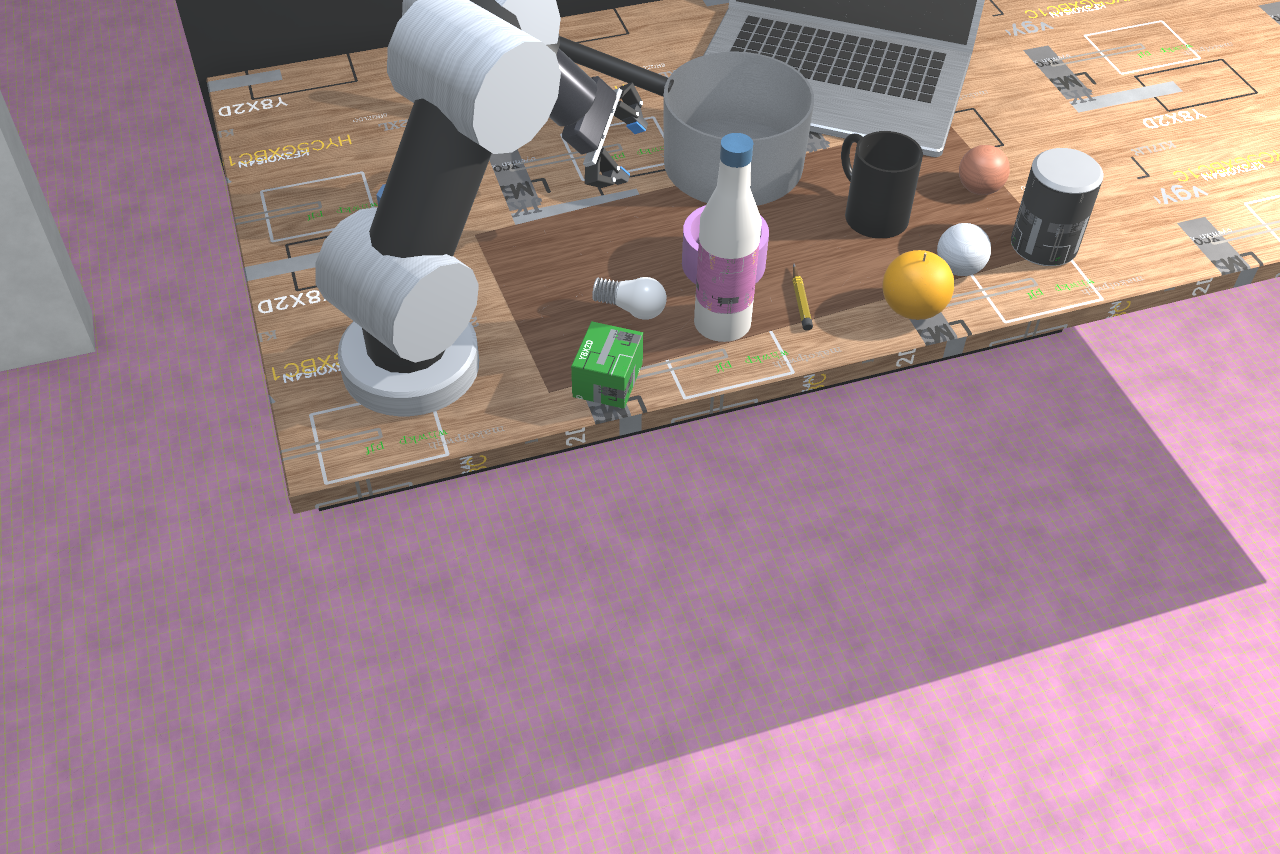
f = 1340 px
### Based on this photo, what's the distance between pixel (898, 119) and the can at pixel (1056, 206)?
(1) 0.4 m
(2) 0.3 m
2

### how about the can at pixel (1056, 206), is it farther than 1.9 m from the camera
(1) No
(2) Yes
1

### is the pot at pixel (721, 110) nearer to camera compared to the bulb at pixel (632, 296)
(1) Yes
(2) No
2

### How far into the scene is the ball at pixel (964, 249), counting from the camera?
(1) 0.7 m
(2) 6.1 m
(3) 1.4 m
(4) 2.9 m
3

